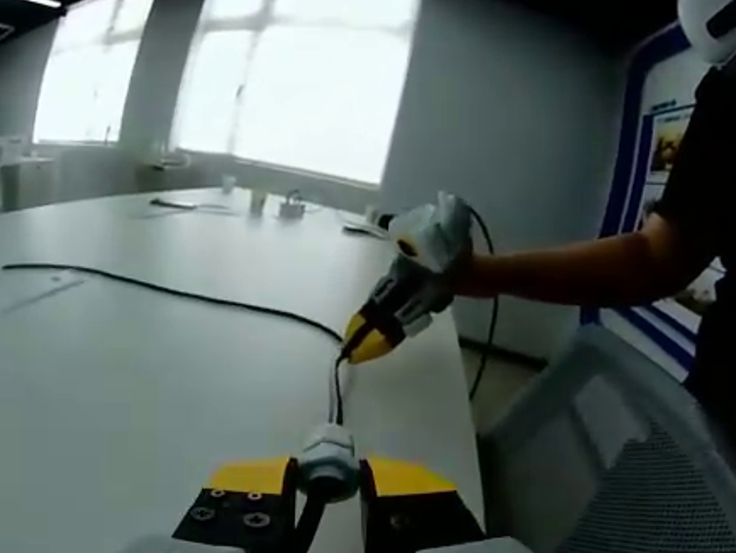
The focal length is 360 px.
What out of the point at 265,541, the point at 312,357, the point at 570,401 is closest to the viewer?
the point at 265,541

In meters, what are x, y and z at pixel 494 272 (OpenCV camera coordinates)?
(0.149, -0.006, 0.405)

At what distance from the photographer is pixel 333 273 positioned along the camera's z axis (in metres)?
0.775

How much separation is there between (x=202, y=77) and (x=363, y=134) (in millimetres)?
1461

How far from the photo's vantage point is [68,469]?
6.22 inches

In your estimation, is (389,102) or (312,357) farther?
(389,102)

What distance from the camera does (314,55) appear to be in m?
2.248

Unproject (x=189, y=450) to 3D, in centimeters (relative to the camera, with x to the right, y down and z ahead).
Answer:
(-13.5, 13.4, 22.7)

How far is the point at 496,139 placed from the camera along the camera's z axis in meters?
2.183

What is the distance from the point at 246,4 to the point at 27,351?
3092 mm

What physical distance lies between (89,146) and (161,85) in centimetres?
98.4

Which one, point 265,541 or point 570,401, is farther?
point 570,401

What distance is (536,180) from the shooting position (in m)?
2.197

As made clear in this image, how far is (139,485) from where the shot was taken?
0.177 metres

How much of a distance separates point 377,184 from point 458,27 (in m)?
1.325

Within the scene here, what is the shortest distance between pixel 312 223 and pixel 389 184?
115.2 centimetres

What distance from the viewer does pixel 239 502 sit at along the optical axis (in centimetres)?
7.3

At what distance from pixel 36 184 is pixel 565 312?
15.256ft

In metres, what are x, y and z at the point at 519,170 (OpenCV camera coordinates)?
(1.034, -0.715, 2.201)

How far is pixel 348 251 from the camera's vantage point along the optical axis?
40.54 inches

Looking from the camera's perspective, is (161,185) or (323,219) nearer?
(323,219)

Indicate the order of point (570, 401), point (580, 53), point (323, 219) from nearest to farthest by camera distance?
point (570, 401)
point (323, 219)
point (580, 53)

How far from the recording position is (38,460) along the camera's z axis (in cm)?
14.8
